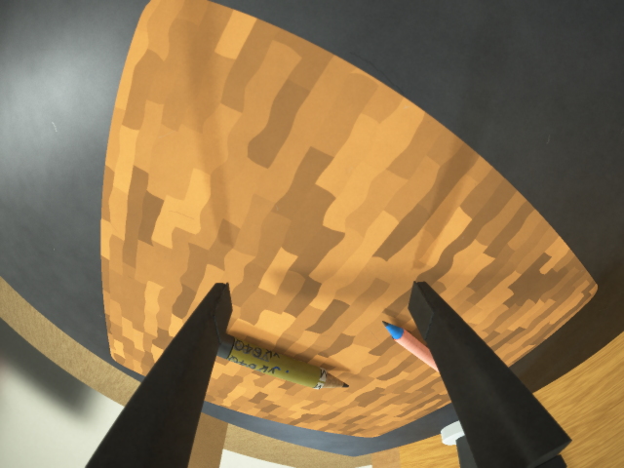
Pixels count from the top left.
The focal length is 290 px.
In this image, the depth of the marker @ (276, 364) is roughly 7.3 inches.
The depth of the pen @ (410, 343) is 6.8 inches.
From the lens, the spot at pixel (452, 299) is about 6.3 inches away.
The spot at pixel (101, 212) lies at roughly 5.3 inches from the camera.
